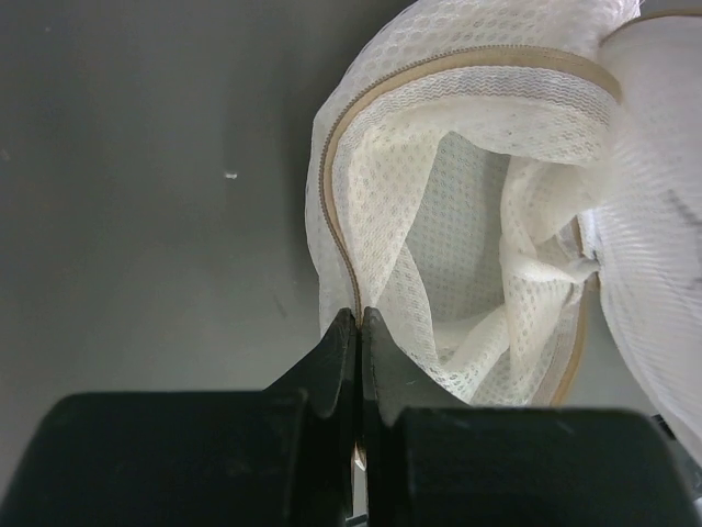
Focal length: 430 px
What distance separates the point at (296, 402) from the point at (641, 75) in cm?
15.0

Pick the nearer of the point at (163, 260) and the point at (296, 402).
point at (296, 402)

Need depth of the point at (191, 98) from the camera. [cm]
14.0

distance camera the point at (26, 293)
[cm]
14.9

